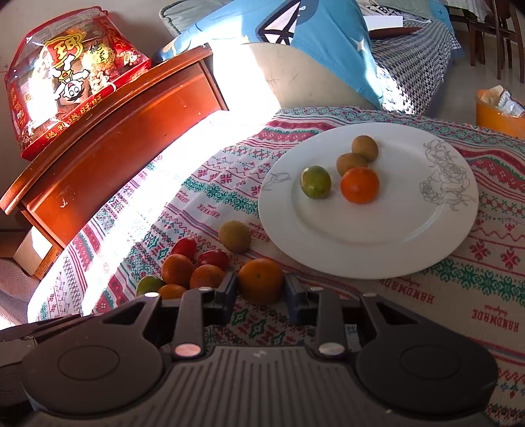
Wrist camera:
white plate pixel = (361, 236)
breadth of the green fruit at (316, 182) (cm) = 2.9
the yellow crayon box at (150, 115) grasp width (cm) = Yellow crayon box not visible
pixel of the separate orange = (261, 281)
